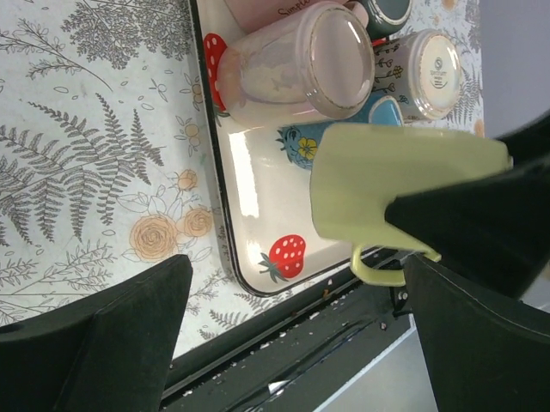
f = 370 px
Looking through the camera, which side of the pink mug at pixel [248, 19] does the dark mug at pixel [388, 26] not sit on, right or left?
left
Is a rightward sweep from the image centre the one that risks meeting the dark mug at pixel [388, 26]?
yes
